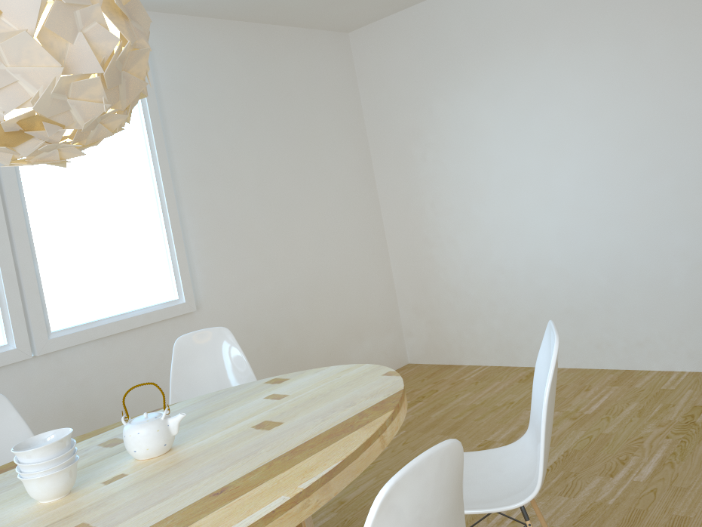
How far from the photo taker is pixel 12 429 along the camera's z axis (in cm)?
257

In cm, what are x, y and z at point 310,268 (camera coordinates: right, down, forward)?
(-29, 3, 474)

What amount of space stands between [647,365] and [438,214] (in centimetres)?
176

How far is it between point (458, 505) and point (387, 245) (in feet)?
13.5

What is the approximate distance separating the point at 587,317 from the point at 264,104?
2588mm

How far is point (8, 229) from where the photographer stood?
3279 mm

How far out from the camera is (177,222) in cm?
392

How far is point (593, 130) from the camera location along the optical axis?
13.5 feet

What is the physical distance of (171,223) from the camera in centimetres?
389

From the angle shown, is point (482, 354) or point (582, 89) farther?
point (482, 354)

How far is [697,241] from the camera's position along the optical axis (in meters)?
3.84

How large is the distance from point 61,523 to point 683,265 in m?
3.55

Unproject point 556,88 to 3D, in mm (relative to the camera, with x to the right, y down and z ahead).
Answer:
(1321, -1119, 4204)

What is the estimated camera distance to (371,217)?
207 inches

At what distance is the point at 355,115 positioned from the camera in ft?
17.1

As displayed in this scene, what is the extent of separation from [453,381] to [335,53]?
2618 millimetres

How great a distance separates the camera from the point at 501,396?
4.23 m

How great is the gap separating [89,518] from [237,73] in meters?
3.33

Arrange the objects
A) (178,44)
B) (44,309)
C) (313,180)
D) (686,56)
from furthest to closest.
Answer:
(313,180) > (178,44) > (686,56) > (44,309)

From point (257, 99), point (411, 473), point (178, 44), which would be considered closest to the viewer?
point (411, 473)

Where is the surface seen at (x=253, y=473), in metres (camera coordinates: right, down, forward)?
(-0.24, 0.52, 1.71)

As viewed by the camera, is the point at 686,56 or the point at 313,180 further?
the point at 313,180

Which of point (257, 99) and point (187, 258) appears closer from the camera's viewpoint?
point (187, 258)
